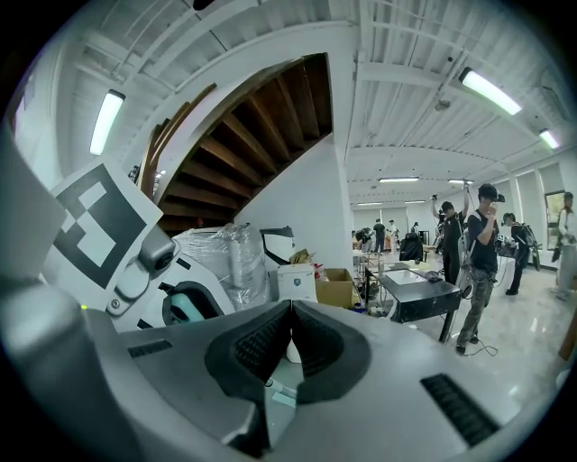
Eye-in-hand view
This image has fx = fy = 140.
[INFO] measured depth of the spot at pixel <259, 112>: 1022 mm
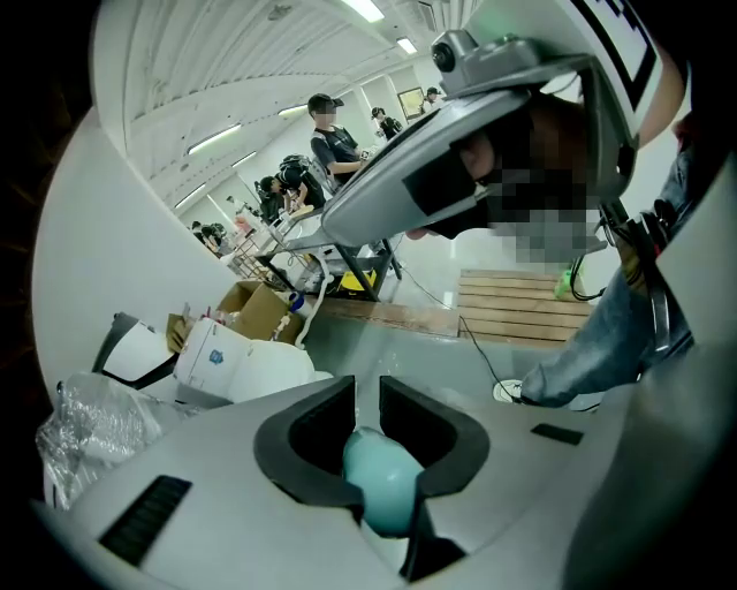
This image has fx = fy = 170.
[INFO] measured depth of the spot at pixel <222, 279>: 1365 mm
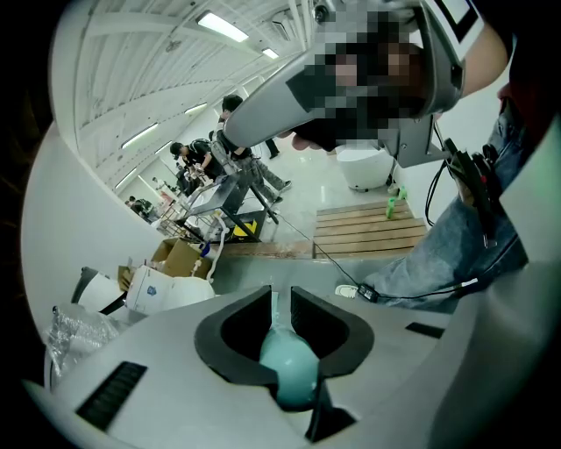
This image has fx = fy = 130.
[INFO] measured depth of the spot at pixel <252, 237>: 1358 mm
